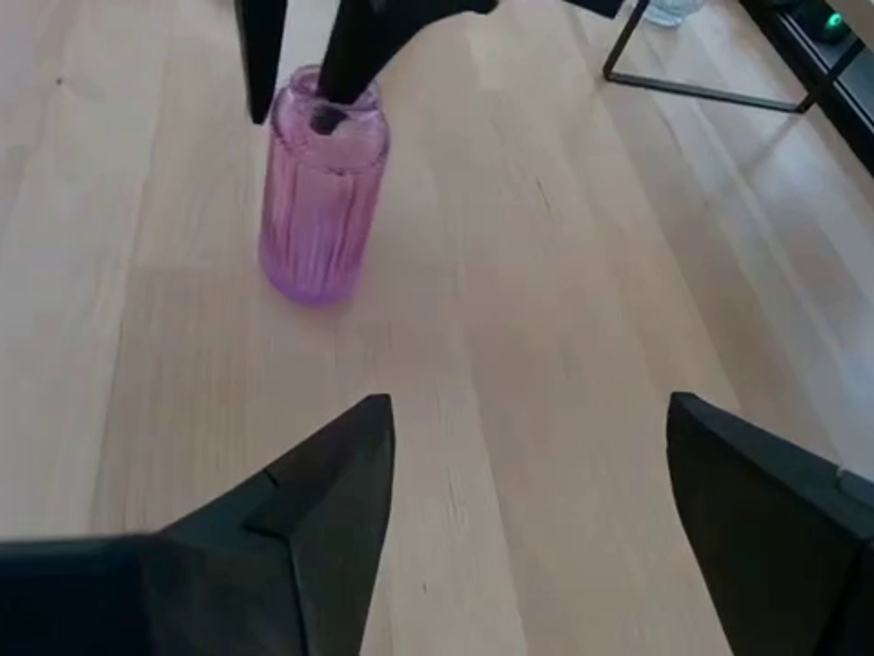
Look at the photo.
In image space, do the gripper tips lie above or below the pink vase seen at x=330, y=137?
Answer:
below
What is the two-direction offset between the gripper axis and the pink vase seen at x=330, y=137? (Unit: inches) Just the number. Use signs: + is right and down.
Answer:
(-2.4, -1.8)
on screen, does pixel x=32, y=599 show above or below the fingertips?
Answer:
below
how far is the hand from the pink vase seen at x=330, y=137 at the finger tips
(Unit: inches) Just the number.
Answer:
5.7
